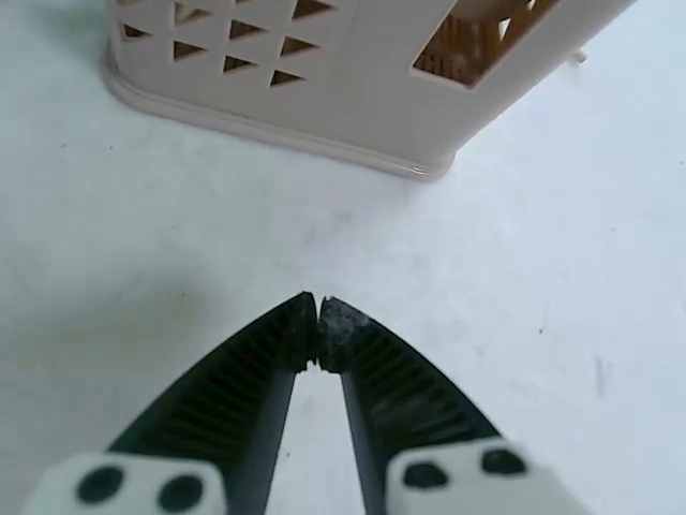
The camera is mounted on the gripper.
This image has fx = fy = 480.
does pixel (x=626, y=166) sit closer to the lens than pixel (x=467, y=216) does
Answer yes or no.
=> No
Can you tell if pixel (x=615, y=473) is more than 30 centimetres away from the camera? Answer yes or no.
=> No
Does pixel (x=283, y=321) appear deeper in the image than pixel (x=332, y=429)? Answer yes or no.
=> No
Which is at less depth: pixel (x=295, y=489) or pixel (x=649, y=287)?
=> Pixel (x=295, y=489)
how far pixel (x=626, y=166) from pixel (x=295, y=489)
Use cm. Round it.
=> 25 centimetres
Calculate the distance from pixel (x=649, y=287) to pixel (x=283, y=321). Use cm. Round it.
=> 21 centimetres
